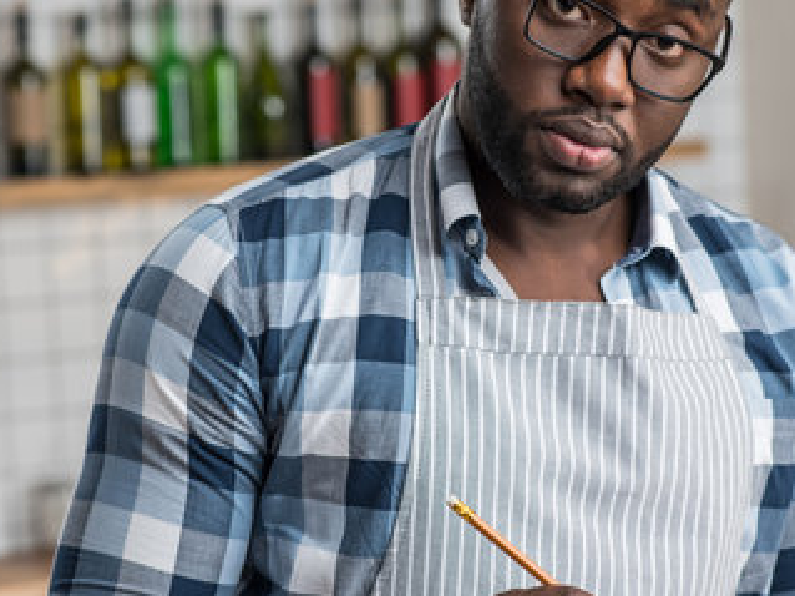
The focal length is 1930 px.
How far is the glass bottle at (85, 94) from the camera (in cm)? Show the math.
Edge pixels: (79, 13), (85, 174)
Actual size ~ 30.7 cm
Apparent size = sqrt((85 - 79)**2 + (174 - 13)**2) = 161 px
Distance = focal length * actual size / apparent size = 1930 * 30.7 / 161 = 368.0 cm
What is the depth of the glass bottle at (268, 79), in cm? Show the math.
Edge pixels: (261, 12), (270, 160)
Actual size ~ 29.6 cm
Apparent size = sqrt((270 - 261)**2 + (160 - 12)**2) = 148 px
Distance = focal length * actual size / apparent size = 1930 * 29.6 / 148 = 386.0 cm
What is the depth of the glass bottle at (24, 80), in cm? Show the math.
Edge pixels: (19, 4), (27, 176)
Actual size ~ 32.3 cm
Apparent size = sqrt((27 - 19)**2 + (176 - 4)**2) = 172 px
Distance = focal length * actual size / apparent size = 1930 * 32.3 / 172 = 362.4 cm
